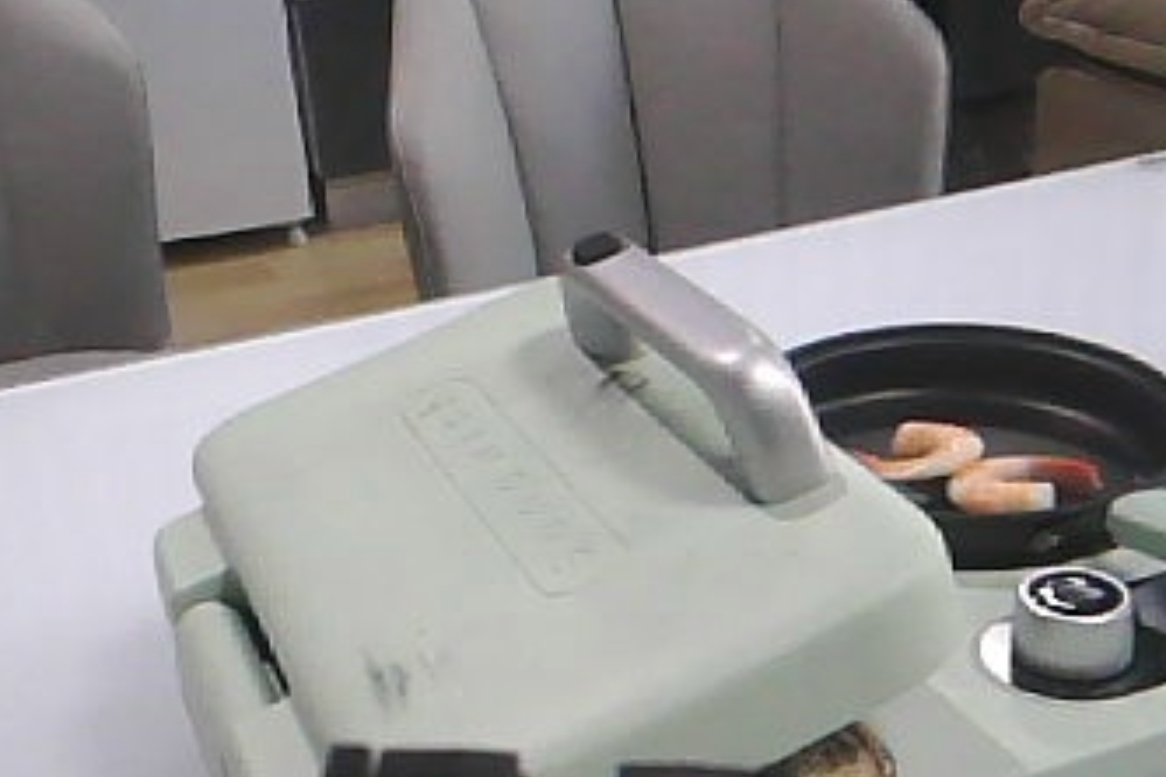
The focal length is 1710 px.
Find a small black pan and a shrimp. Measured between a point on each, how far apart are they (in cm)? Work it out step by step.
Small black pan: at (1059, 397), depth ≈ 65.9 cm
Shrimp: at (1006, 484), depth ≈ 59.1 cm
Offset in the image plane ≈ 5.0 cm
Depth offset = 65.9 − 59.1 = 6.8 cm
Total distance = √(offset in the image plane² + depth offset²) = √(5.0² + 6.8²) = 8.4 cm
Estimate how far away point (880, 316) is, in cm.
90.8
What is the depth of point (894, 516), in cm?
43.8
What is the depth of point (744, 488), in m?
0.464
